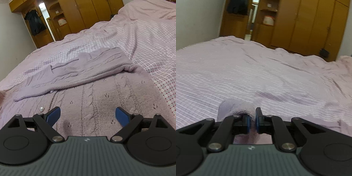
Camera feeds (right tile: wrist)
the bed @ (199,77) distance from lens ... 45cm
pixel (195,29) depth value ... 192cm
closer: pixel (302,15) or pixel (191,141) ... Pixel (191,141)
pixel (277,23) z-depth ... 252cm
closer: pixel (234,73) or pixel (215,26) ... Pixel (234,73)
